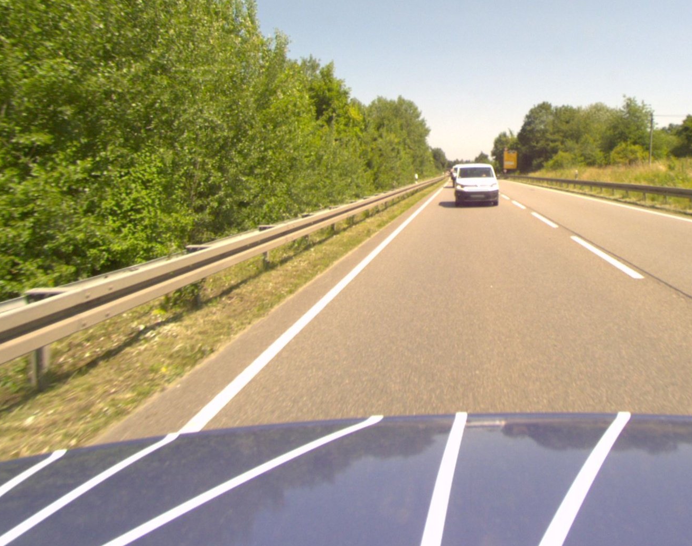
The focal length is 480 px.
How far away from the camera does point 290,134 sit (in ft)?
51.5

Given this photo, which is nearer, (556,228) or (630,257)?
(630,257)

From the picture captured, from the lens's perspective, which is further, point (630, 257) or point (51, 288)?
point (630, 257)

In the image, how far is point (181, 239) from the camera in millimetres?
9144

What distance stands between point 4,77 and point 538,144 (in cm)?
7064

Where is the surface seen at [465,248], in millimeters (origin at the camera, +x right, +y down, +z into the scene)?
(2504, -471, 9799)

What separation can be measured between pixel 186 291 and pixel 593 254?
659 cm

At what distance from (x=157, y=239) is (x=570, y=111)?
6896cm

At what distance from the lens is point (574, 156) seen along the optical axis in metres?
50.7

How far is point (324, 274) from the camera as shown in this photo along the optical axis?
8.17 m

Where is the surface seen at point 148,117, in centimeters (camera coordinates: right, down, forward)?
(-276, -230, 757)

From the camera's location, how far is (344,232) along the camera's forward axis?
12.8 meters

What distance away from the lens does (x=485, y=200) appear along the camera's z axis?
19.9 meters

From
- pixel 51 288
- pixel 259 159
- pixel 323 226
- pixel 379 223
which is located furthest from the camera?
pixel 379 223

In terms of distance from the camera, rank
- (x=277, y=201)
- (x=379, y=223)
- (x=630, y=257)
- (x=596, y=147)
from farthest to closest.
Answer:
(x=596, y=147) → (x=379, y=223) → (x=277, y=201) → (x=630, y=257)

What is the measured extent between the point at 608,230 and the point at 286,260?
7.59 m

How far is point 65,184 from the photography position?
608 cm

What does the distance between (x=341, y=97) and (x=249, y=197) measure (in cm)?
1505

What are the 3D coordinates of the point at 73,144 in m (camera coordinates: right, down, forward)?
(-3.24, -1.65, 6.71)

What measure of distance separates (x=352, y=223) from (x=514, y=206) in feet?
27.9

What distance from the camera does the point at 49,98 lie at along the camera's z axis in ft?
19.6

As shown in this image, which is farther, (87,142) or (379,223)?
(379,223)

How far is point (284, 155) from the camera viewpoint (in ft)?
49.5
